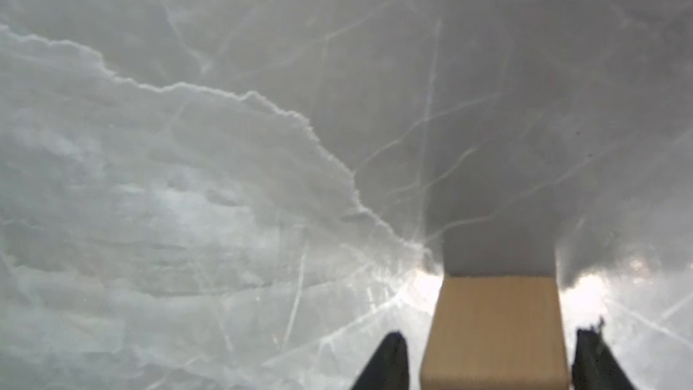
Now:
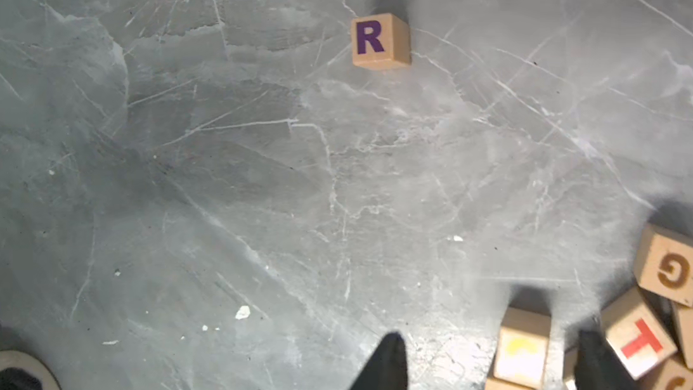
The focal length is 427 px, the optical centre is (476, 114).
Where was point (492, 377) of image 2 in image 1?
out of view
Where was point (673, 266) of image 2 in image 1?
out of view
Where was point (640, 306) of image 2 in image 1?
out of view
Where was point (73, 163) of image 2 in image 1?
out of view
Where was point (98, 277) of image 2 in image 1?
out of view
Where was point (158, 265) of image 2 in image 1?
out of view
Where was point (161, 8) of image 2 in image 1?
out of view
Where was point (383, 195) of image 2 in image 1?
out of view
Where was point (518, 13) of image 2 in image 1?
out of view
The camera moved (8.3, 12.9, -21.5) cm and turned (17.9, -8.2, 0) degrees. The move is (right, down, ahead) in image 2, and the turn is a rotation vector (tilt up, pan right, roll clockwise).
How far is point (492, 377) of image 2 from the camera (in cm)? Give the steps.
In image 1: out of view, so can't triangulate
Estimated depth ≈ 25.3 cm
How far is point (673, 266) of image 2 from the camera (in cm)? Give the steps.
In image 1: out of view, so can't triangulate
Estimated depth ≈ 23.4 cm
